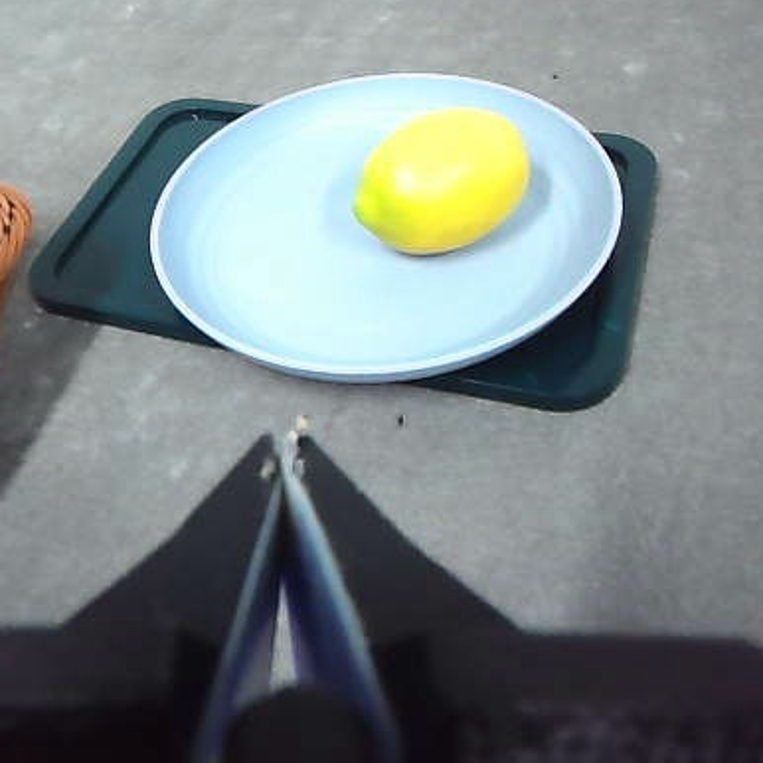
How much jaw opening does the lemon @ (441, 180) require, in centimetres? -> I'd put it at 7.3 cm.
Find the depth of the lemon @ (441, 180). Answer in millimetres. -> The camera is 349 mm from the lemon @ (441, 180).
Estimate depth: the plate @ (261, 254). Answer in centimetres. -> I'd say 40.3 cm.
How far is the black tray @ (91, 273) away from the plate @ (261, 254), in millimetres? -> Best guess: 83 mm.
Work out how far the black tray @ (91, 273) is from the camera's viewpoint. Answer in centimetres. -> It's 42.1 cm away.
